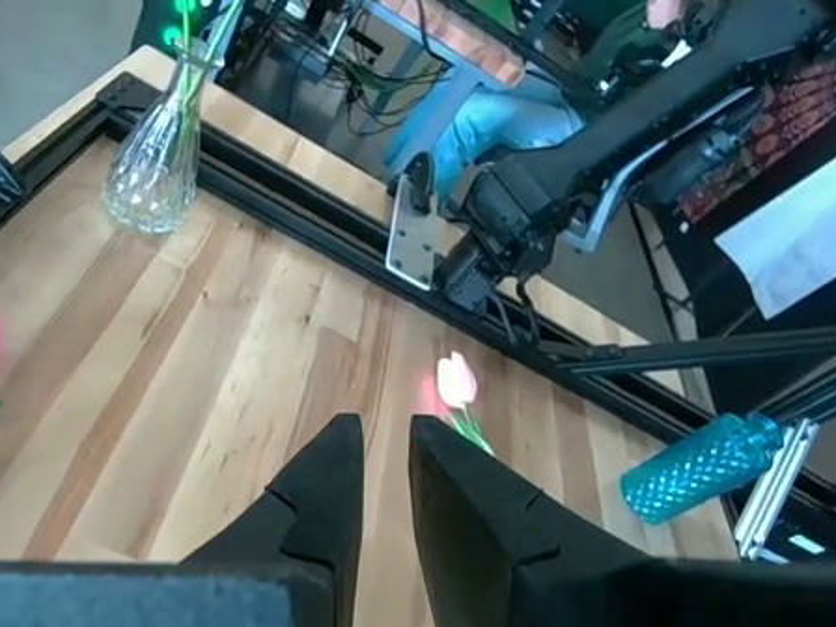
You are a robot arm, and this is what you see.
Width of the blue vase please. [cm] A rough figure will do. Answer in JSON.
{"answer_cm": 5}

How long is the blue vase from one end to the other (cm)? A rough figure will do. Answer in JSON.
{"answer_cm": 14}

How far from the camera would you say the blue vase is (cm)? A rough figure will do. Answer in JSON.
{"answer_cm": 51}

